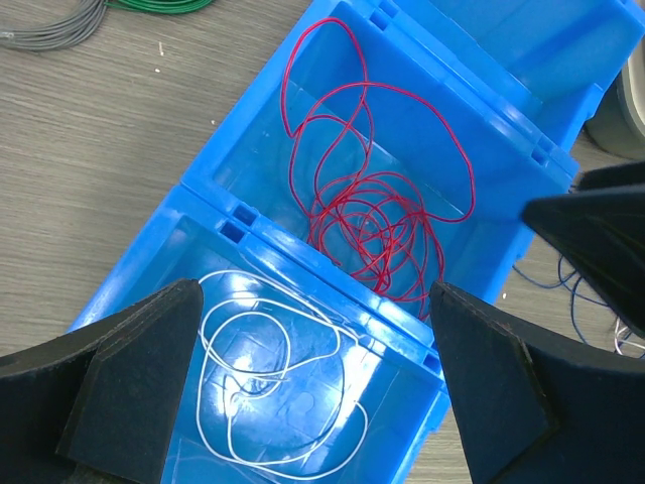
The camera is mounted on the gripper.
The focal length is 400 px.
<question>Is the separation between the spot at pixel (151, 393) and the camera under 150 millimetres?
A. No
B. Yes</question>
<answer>B</answer>
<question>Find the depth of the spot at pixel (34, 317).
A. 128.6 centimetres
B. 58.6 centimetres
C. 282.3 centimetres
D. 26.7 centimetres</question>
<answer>D</answer>
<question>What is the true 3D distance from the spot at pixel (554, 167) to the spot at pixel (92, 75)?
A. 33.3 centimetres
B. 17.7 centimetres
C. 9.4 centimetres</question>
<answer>A</answer>
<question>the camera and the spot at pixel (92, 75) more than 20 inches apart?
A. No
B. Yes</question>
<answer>A</answer>
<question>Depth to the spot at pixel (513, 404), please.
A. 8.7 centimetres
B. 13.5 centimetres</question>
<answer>A</answer>
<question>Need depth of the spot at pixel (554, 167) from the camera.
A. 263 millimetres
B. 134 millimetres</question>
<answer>A</answer>
